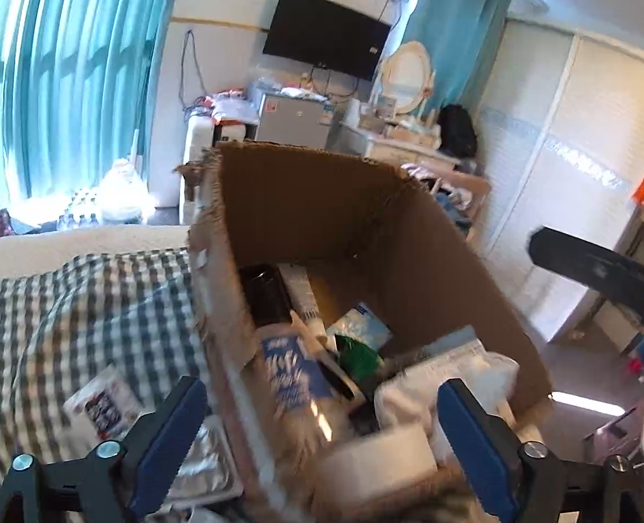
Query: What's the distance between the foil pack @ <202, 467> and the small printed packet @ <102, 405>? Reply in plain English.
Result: They're about 10.7 centimeters apart.
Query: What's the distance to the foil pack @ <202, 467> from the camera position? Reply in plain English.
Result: Looks like 22.5 centimeters.
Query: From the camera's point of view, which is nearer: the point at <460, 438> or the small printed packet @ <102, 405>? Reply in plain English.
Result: The point at <460, 438>, it seems.
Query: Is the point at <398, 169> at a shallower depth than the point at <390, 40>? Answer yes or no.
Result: Yes
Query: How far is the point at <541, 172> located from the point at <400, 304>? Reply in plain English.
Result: About 214.5 centimeters, straight-line.
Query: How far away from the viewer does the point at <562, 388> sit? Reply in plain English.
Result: About 145.7 centimeters.
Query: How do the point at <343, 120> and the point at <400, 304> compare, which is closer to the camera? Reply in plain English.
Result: Should be the point at <400, 304>.
